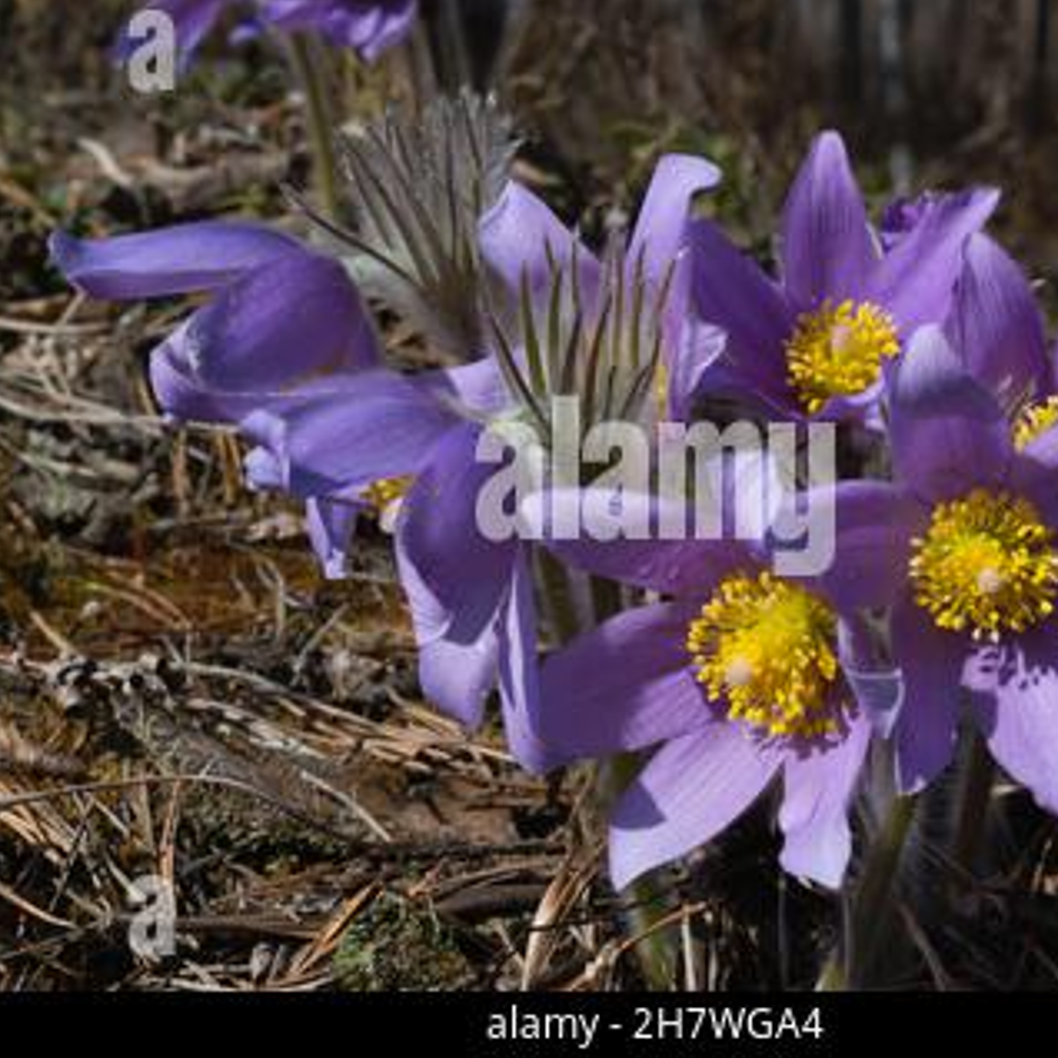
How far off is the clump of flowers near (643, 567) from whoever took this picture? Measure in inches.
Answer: 13.6 inches, roughly.
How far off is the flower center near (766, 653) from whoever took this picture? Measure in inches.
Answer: 13.5 inches, roughly.
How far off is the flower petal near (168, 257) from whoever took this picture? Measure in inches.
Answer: 13.7 inches, roughly.
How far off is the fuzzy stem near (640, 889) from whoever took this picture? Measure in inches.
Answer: 15.2 inches, roughly.
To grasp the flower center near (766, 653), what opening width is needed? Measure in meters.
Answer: Approximately 0.018 meters.
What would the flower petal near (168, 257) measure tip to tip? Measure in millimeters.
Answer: 31 millimeters or so.
